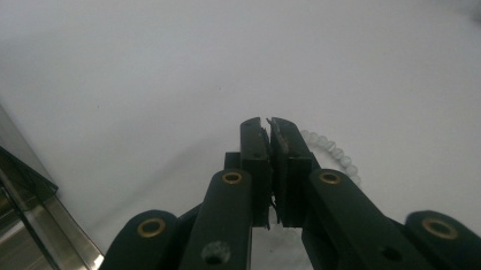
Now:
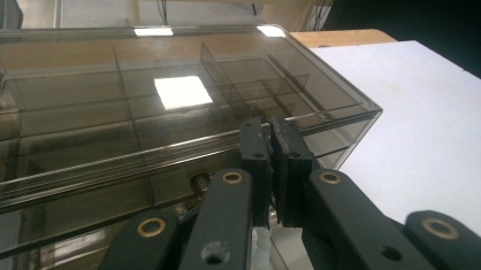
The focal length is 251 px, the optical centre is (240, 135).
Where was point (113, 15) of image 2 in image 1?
out of view
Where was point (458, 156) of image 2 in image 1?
[343, 39]
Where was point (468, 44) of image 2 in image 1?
out of view
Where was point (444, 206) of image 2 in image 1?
[315, 128]
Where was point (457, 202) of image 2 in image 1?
[336, 115]
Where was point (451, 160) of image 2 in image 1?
[333, 47]
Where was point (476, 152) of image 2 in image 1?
[370, 25]
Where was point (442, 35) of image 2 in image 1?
out of view
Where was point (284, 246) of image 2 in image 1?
out of view
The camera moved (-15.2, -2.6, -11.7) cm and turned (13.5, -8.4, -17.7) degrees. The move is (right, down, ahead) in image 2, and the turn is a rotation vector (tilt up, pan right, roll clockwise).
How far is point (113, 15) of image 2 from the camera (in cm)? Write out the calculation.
Match in image 1: out of view, so can't triangulate
Depth by eye ≈ 191.9 cm
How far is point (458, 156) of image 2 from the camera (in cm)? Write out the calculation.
Match in image 1: (343, 39)
Lens distortion: small
With the camera's turn undone = (343, 39) rotated by (-13.5, 8.4, 17.7) degrees = (399, 138)
Parallax in x = 399 - 458 = -59 px
Pixels from centre = 399 - 240 = 159 px
Depth = (focal length × move right - pixels from centre × move ahead) / parallax = (251 × (-15.2) - 159 × (-11.7)) / (-59) = (-3815.2 - (-1860.3)) / (-59) = -1954.9 / (-59) = 33.1 cm
